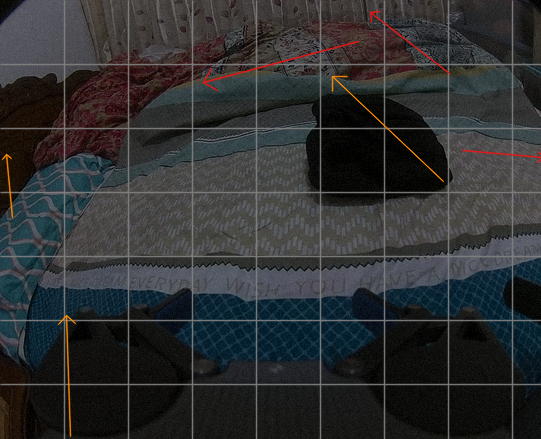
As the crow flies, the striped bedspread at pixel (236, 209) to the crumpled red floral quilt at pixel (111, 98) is 76.4 cm.
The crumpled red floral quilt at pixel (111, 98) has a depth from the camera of 66.6 cm.
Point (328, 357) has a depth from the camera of 21.4 cm.
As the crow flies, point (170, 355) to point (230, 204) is 32.9 cm.
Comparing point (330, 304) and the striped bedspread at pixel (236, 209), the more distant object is the striped bedspread at pixel (236, 209).
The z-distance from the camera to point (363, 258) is 28.1 cm.
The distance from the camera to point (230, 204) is 38.1 cm.
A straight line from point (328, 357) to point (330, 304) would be 5.7 cm long.
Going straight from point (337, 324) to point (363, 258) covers 8.7 cm.
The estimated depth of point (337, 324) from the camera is 23.6 cm.
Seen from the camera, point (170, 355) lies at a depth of 6.4 cm.
